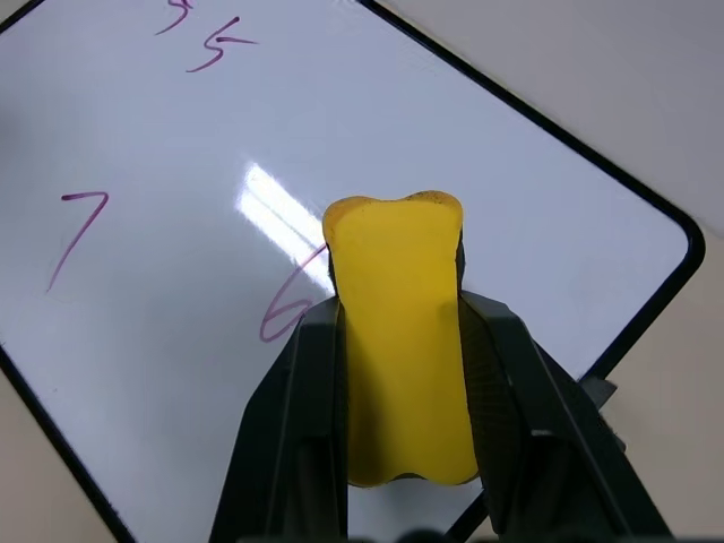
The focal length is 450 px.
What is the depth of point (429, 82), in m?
0.17
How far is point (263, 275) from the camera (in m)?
0.16
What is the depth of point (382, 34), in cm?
18.1
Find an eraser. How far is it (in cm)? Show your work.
Pixel: (402, 341)
Edge pixels: (391, 200), (408, 475)
Apparent size = √((408 − 391)² + (475 − 200)²) = 276 px
Real size ≈ 6.0 cm
Depth = focal length × real size / apparent size = 450 × 6.0 / 276 = 9.8 cm
